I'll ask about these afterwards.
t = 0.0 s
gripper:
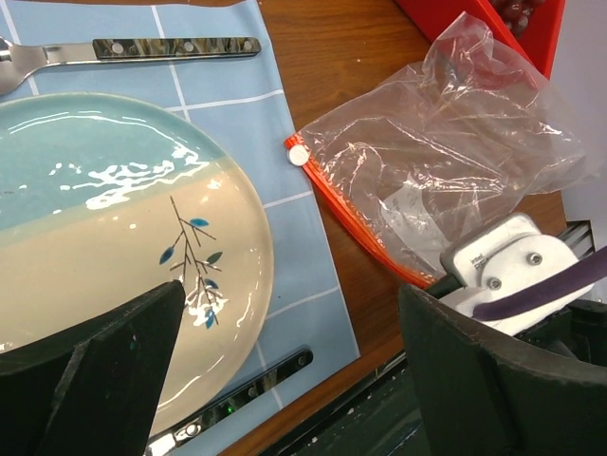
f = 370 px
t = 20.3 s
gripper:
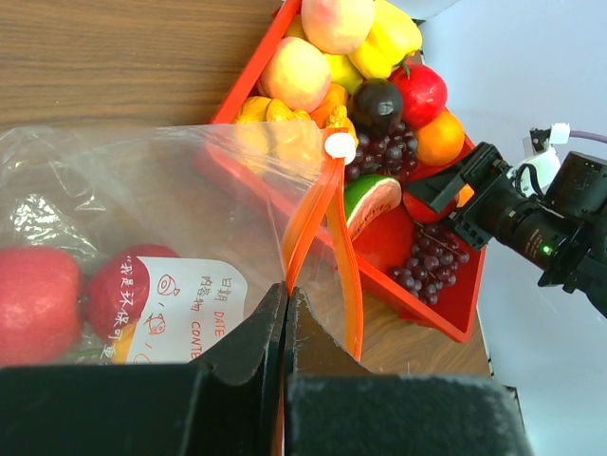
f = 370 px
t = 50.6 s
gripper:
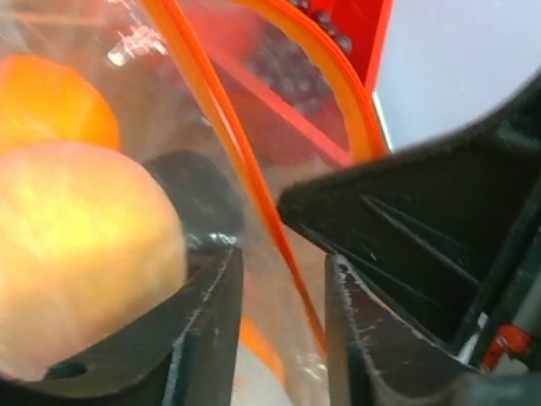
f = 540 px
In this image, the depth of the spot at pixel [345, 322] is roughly one hundred two millimetres.
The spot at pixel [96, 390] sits sixty-four millimetres from the camera.
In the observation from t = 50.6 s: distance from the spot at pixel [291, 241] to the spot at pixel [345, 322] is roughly ninety millimetres
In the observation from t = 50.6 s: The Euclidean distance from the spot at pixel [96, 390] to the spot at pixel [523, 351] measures one hundred eight millimetres.
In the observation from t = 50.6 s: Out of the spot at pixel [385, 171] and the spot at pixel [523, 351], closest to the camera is the spot at pixel [523, 351].
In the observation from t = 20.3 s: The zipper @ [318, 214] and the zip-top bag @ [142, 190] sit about two hundred twenty-six millimetres from each other.
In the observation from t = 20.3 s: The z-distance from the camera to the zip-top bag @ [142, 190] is three hundred twelve millimetres.
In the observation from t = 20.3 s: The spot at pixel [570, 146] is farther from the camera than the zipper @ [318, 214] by four hundred thirty-four millimetres.
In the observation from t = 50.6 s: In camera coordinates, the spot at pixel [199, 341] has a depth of ninety-seven millimetres.
